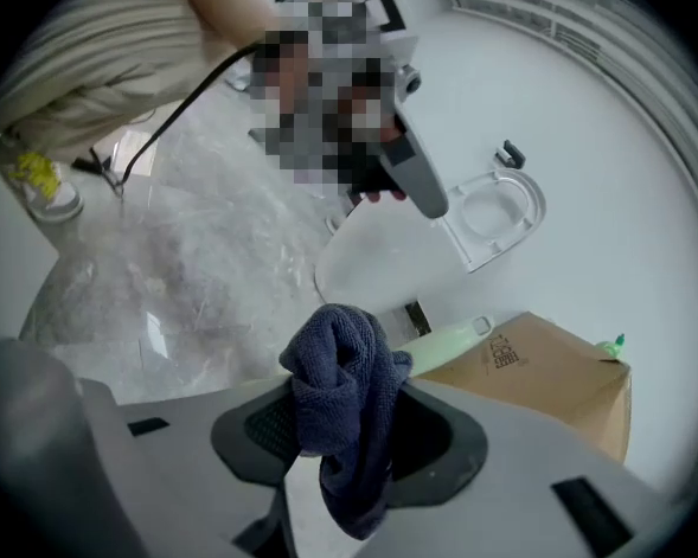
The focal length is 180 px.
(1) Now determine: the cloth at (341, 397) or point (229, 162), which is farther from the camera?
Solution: Point (229, 162)
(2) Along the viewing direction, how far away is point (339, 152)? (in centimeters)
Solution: 12.3 cm
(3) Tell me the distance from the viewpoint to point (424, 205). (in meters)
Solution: 0.137 m
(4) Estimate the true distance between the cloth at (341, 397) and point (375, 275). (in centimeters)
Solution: 41.8 cm
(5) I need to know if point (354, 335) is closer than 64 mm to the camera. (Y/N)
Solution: N
